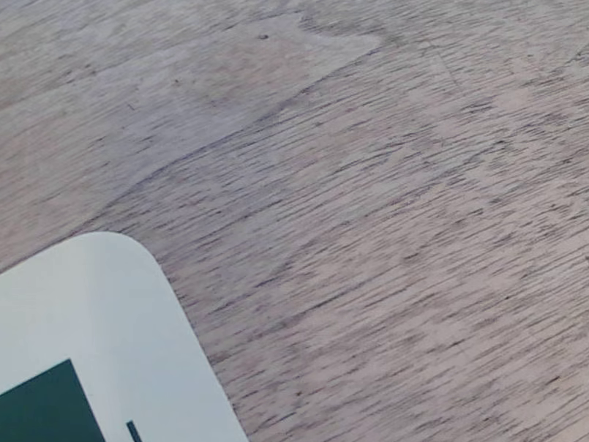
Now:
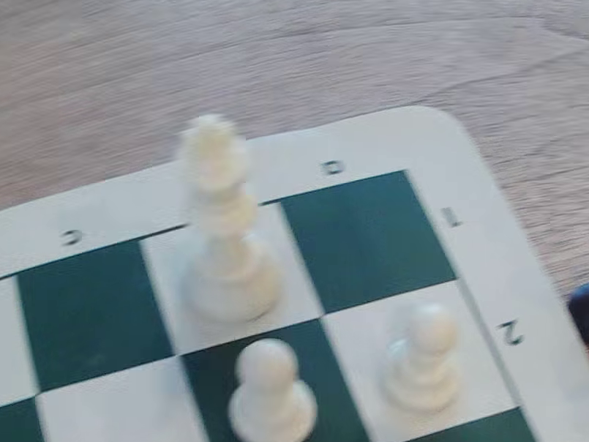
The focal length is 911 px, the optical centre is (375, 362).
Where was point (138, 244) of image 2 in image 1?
out of view
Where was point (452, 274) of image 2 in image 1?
out of view
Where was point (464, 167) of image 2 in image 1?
[158, 336]
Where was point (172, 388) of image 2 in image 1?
out of view
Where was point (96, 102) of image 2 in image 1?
out of view
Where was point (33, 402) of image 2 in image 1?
out of view
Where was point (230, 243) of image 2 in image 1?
out of view
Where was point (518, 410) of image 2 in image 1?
out of view
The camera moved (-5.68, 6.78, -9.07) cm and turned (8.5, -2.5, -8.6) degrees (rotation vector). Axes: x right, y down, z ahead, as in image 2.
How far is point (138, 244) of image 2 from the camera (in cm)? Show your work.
In image 1: out of view, so can't triangulate
Estimated depth: about 22.9 cm
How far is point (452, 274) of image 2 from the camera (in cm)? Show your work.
In image 1: out of view, so can't triangulate
Estimated depth: about 23.2 cm
